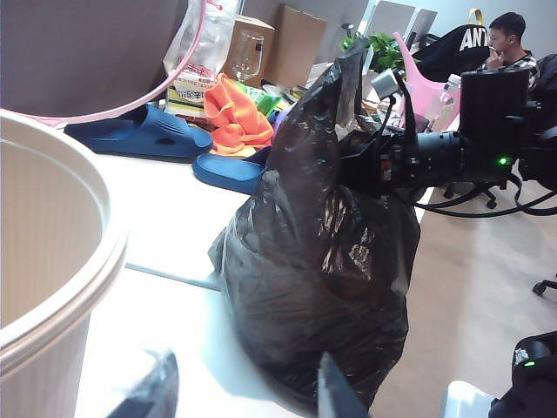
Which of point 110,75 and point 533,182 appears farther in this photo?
point 110,75

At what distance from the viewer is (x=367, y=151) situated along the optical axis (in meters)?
0.388

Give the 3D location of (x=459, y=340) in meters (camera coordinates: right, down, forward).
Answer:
(0.761, 0.572, 1.747)

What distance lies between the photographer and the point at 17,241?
32.5 cm

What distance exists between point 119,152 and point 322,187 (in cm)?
55.9

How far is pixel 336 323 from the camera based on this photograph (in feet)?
1.264

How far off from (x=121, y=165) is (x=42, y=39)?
0.237 metres

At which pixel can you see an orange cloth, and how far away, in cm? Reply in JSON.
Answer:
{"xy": [234, 113], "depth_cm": 89.1}

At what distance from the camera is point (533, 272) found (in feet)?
7.984

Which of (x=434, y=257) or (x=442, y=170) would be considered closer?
(x=442, y=170)

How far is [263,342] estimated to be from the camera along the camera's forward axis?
1.413 feet

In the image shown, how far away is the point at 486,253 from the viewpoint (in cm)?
245.1

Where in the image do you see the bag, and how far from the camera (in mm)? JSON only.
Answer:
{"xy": [322, 260], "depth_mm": 364}

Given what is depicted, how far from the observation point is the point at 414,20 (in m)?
3.247

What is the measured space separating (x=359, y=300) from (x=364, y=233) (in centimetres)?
6.4

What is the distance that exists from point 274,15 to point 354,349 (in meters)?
1.142

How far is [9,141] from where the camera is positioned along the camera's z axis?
29.3 centimetres

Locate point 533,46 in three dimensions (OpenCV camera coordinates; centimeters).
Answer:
(236.2, -156.3, 378.3)

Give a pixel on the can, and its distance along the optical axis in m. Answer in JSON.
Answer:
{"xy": [44, 244], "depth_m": 0.318}

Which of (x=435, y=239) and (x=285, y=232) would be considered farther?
(x=435, y=239)
